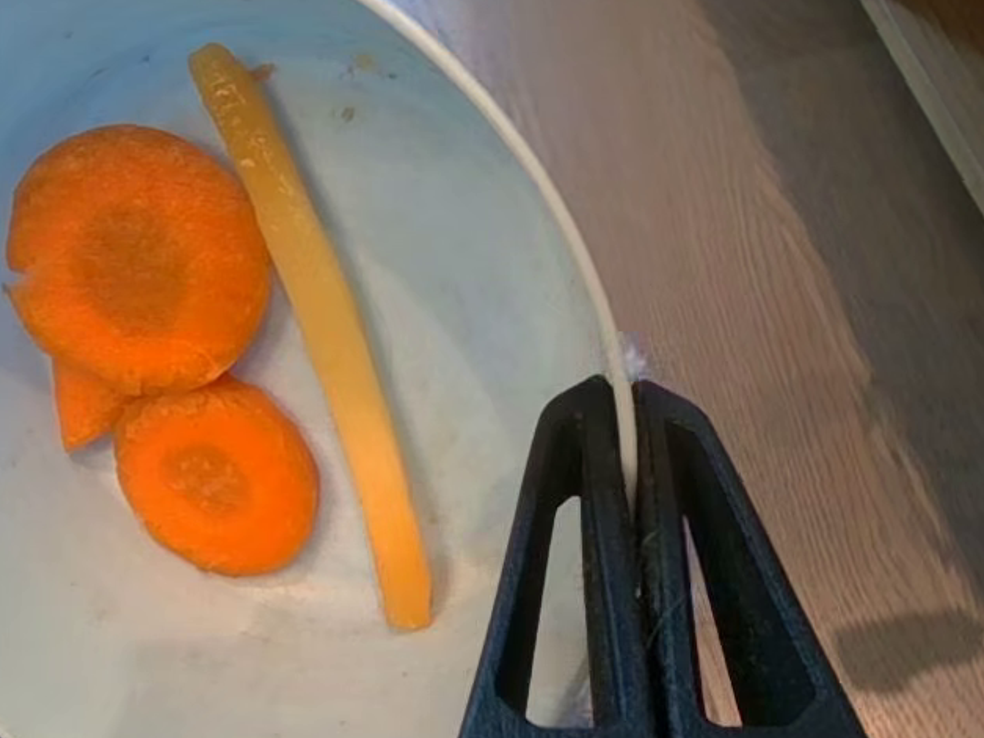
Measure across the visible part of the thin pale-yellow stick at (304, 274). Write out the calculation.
True size ≈ 9.6 cm
Edges: (222, 45), (429, 621)
Apparent size = √((429 − 222)² + (621 − 45)²) = 612 px
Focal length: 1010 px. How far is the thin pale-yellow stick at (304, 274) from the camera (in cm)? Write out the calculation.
Depth = focal length × true size / apparent size = 1010 × 9.6 / 612 = 15.8 cm
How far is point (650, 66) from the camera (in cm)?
75.6
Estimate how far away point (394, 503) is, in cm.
16.6
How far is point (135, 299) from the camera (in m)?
0.159
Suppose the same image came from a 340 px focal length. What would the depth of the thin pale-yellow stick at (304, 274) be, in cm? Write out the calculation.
Depth = focal length × true size / apparent size = 340 × 9.6 / 612 = 5.3 cm
